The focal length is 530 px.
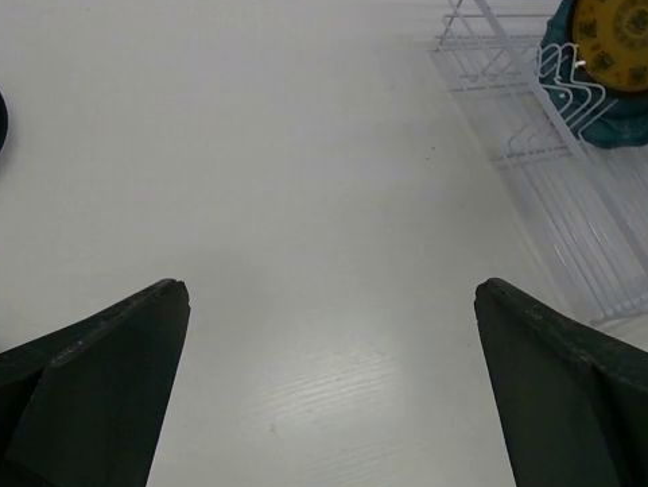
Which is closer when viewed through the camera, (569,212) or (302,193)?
(302,193)

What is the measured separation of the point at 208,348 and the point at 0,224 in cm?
16.9

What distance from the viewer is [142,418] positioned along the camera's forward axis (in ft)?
0.398

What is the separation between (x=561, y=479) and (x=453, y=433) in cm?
34.6

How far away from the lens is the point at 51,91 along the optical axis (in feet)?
1.440

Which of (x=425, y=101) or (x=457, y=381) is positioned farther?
(x=425, y=101)

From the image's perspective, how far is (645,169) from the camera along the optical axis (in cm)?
65.5

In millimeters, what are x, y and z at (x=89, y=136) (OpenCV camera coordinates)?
(-188, -86, 431)

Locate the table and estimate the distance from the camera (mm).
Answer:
[297,142], 495 mm

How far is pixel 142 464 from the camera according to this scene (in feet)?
0.401

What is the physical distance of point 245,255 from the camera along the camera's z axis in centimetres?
42.7

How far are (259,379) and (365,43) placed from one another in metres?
0.394

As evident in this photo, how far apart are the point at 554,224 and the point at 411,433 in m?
0.288

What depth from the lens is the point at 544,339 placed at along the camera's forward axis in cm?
9.8

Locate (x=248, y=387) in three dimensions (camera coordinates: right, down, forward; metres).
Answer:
(-0.053, 0.103, 0.382)

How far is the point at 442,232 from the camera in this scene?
1.644 feet

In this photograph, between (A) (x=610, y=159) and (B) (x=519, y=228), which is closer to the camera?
(B) (x=519, y=228)

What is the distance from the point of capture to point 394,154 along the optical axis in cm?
52.6
